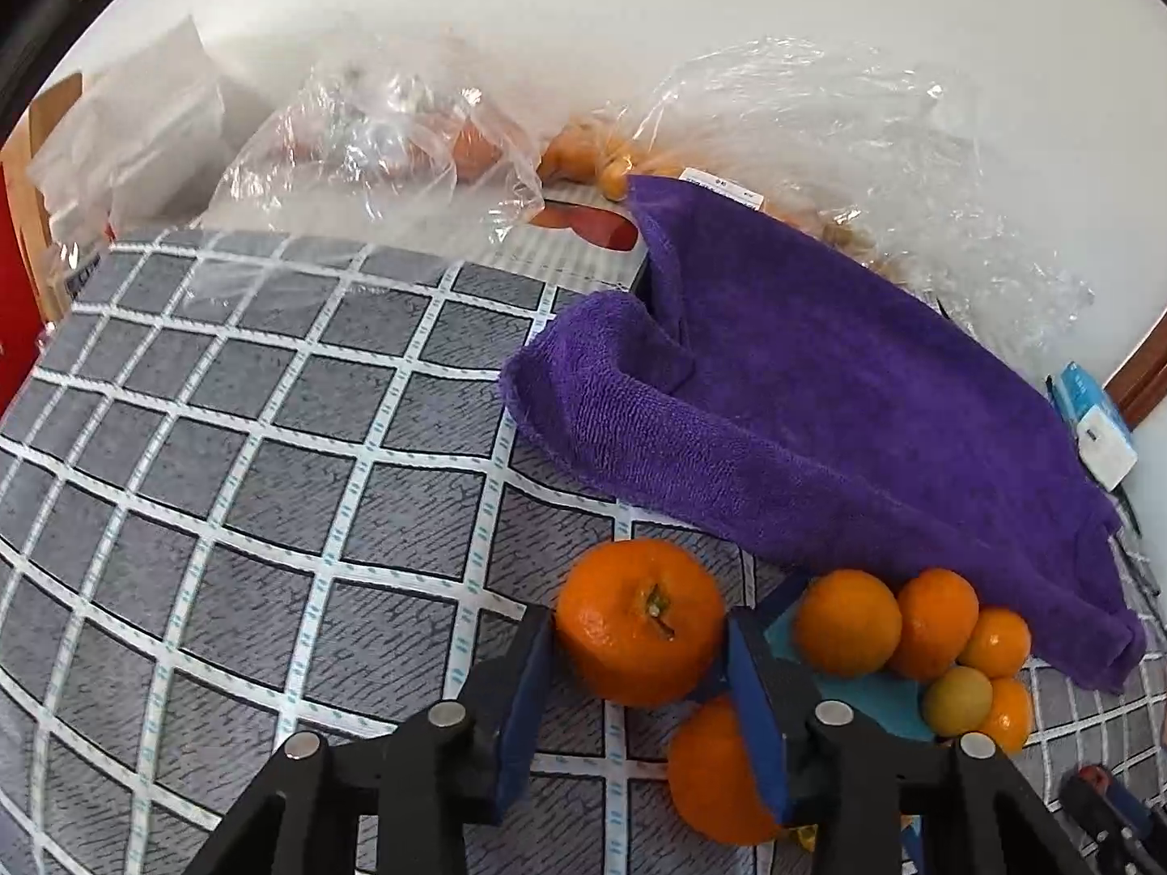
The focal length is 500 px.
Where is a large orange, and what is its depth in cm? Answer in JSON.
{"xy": [640, 631], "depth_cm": 10.5}
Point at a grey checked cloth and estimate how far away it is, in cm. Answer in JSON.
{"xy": [241, 497], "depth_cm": 11.3}
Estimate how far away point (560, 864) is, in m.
0.092
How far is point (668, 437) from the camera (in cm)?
13.9
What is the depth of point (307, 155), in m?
0.163
